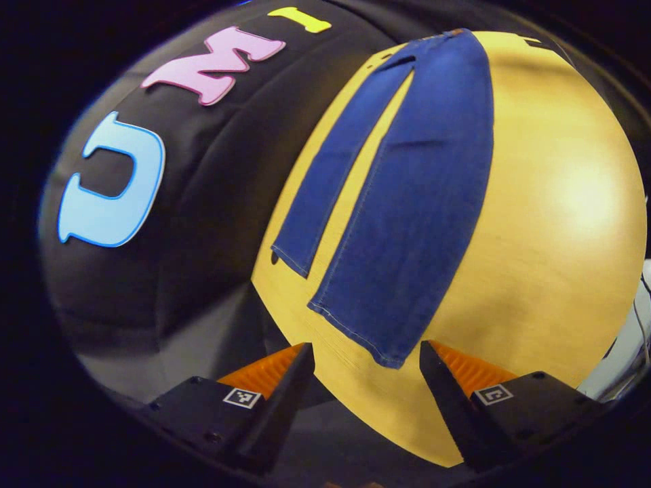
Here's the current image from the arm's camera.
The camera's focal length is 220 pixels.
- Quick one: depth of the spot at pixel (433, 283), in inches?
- From where the picture was taken, the spot at pixel (433, 283) is about 7.9 inches away.
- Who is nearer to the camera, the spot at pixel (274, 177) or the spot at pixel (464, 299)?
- Between the spot at pixel (274, 177) and the spot at pixel (464, 299), the one that comes first in depth is the spot at pixel (464, 299).
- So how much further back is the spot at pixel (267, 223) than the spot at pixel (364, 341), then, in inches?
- How much farther the spot at pixel (267, 223) is than the spot at pixel (364, 341) from the camera: 15.7 inches.
